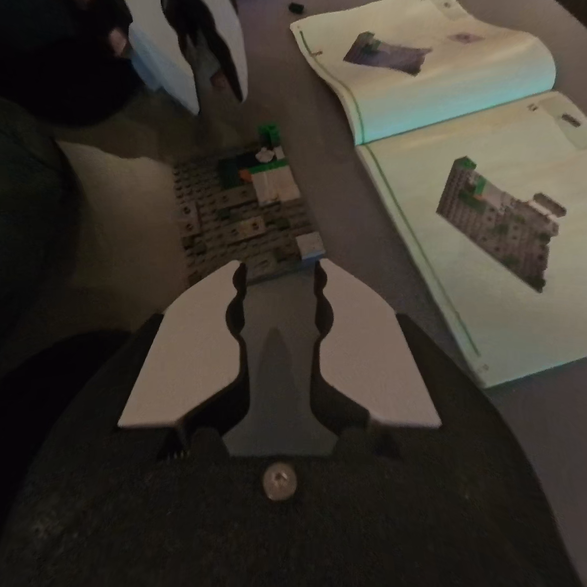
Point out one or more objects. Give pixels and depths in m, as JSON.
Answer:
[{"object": "open booklet", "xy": [490, 199], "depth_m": 0.215}, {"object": "pale brick", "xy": [309, 244], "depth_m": 0.193}, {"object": "grey baseplate", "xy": [234, 222], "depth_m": 0.214}]

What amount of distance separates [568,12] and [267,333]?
43.2cm

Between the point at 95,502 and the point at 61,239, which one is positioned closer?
the point at 95,502

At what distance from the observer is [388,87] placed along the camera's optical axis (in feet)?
0.76

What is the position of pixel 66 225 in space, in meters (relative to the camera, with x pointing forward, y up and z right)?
(0.225, 0.056, -0.190)

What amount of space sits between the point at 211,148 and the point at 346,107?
0.12 metres

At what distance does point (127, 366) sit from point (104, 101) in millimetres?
311

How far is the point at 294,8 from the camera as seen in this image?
305mm

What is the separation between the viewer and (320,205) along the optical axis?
0.729 ft

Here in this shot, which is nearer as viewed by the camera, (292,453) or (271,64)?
(292,453)

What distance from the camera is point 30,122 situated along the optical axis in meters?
0.23

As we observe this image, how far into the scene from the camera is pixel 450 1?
301mm

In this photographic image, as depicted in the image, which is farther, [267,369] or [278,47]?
[278,47]

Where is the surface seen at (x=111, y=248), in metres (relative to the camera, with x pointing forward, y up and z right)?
(0.216, 0.035, -0.145)

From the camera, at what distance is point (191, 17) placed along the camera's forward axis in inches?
8.00

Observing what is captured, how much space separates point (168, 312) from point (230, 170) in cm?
17.7

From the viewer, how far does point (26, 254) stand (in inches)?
7.72

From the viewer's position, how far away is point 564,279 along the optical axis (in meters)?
0.19
